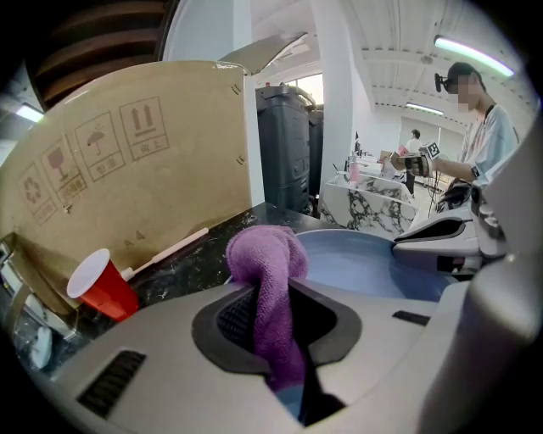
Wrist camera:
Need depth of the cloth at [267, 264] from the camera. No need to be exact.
roughly 9cm

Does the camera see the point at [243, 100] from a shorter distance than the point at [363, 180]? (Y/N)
Y

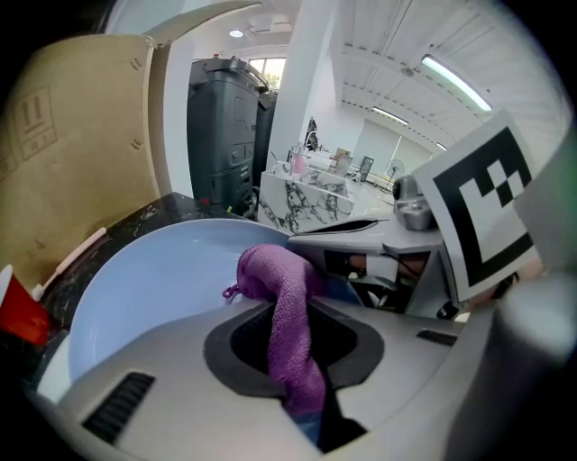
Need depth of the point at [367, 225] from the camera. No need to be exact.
roughly 12cm

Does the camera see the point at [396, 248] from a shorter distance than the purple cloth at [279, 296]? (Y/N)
Y

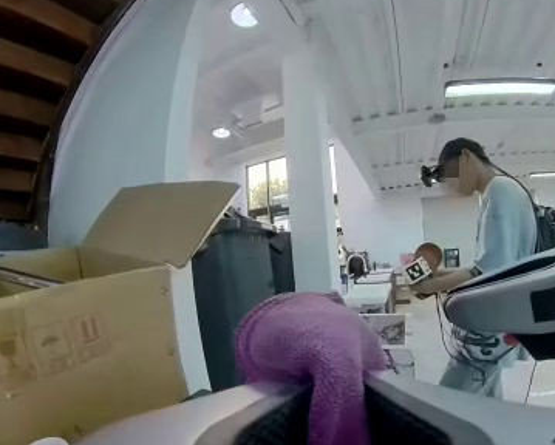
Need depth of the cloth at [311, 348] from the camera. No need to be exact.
roughly 8cm

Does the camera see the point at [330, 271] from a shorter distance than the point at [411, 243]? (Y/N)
Y

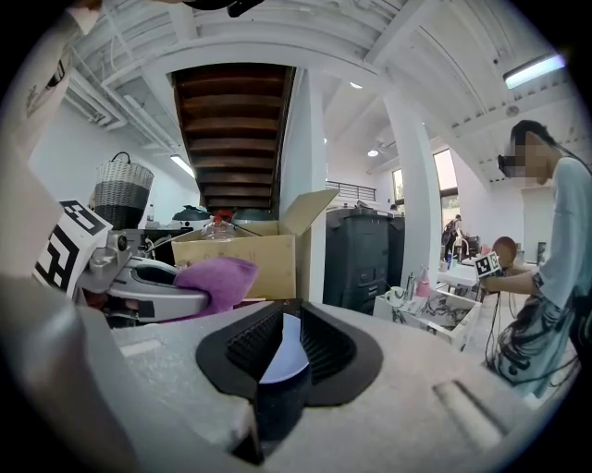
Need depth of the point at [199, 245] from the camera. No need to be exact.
roughly 50cm

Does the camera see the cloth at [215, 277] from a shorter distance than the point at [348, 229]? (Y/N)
Y

